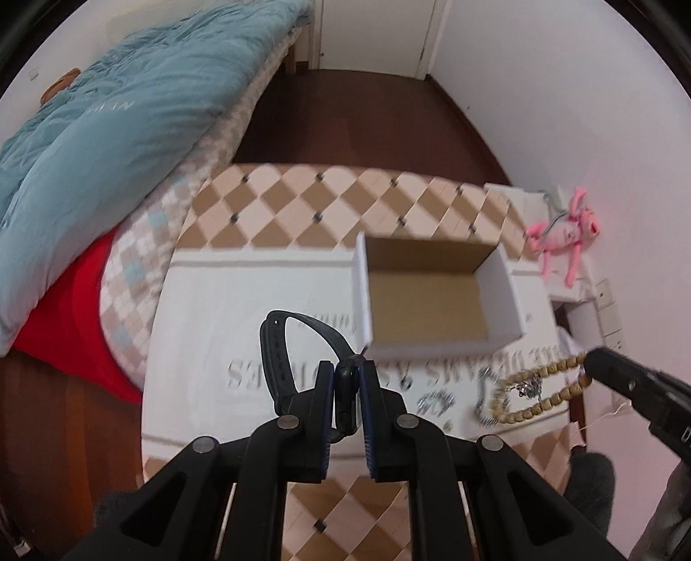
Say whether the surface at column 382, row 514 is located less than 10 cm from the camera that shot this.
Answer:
no
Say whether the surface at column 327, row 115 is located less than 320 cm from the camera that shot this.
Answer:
yes
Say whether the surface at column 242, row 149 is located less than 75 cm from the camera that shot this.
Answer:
no
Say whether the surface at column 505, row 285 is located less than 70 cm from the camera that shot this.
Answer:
yes
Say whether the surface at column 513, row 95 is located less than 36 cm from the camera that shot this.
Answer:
no
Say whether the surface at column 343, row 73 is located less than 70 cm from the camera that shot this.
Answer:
no
